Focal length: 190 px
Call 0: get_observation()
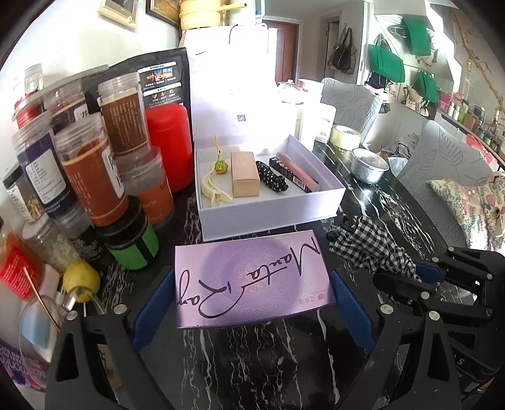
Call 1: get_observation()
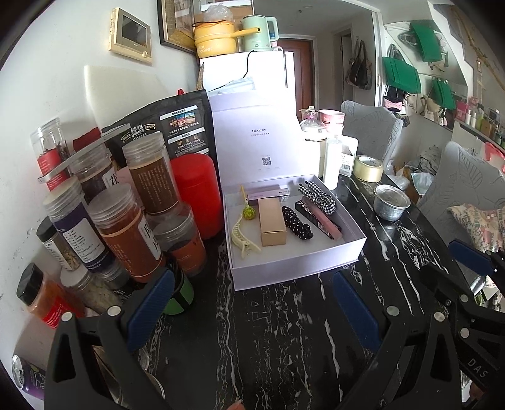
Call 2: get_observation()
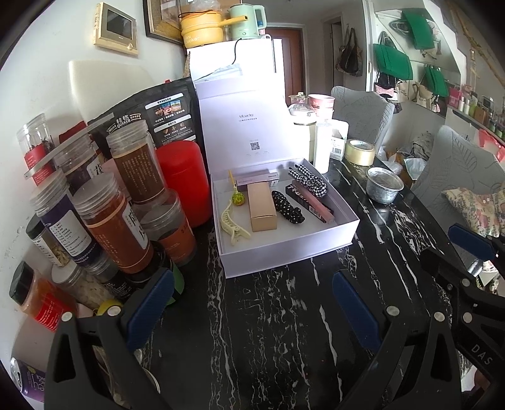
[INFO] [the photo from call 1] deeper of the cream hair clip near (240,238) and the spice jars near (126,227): cream hair clip
